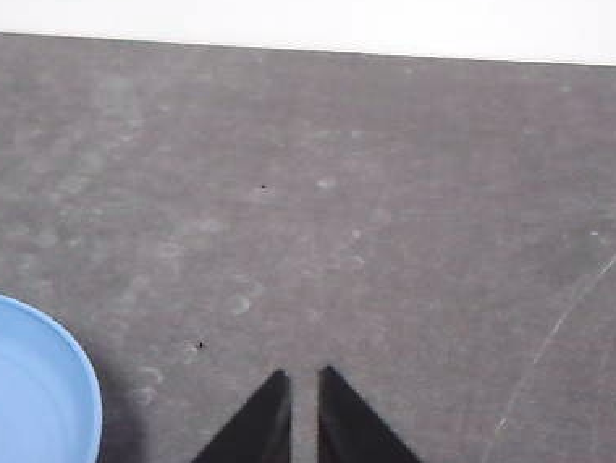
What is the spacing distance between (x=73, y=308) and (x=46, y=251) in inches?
2.21

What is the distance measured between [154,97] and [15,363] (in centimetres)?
33.2

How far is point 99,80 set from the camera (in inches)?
24.37

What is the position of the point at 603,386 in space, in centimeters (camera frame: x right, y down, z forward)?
(12.8, 6.7, 31.9)

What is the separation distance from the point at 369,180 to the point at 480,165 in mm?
83

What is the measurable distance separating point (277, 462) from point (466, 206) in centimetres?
37.2

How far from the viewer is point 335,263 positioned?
1.286 ft

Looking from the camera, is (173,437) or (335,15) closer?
(173,437)

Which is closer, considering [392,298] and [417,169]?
[392,298]

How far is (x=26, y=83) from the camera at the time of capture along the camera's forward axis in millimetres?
609

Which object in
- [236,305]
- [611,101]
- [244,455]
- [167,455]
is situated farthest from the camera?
[611,101]

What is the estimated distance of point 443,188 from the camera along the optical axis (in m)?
0.471

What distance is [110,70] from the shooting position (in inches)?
25.37

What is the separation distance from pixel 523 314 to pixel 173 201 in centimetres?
21.4

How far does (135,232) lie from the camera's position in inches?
16.25

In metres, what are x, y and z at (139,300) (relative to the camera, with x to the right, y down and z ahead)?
(-0.083, 0.034, 0.359)

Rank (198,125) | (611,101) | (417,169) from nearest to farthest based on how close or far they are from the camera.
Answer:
(417,169) < (198,125) < (611,101)

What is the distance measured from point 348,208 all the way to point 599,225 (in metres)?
0.149

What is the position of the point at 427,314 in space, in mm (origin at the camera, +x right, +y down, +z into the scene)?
(58, 41, 356)

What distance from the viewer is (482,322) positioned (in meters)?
0.353

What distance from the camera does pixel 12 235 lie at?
1.327ft

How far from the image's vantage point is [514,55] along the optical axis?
0.692 metres

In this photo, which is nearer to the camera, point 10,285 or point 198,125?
point 10,285
